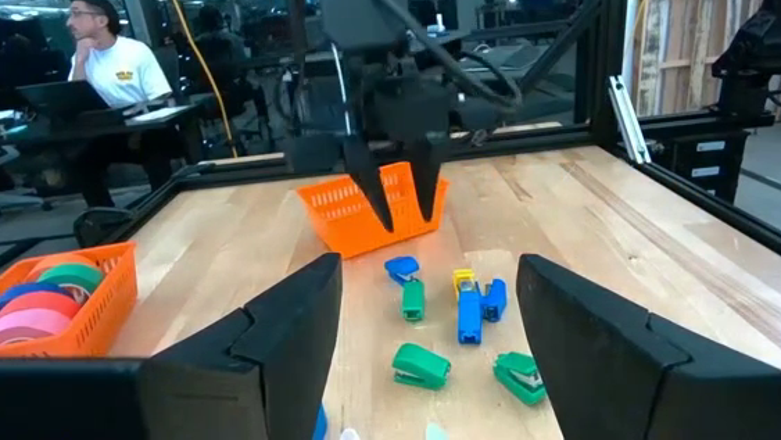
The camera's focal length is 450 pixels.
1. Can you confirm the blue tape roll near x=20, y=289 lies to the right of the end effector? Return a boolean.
false
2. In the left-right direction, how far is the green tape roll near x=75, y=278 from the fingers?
left 294 mm
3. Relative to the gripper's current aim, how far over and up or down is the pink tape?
left 276 mm; down 152 mm
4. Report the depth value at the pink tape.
339 mm
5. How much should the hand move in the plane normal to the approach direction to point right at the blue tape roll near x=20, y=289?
left 324 mm; down 149 mm
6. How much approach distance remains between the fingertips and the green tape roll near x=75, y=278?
256 mm
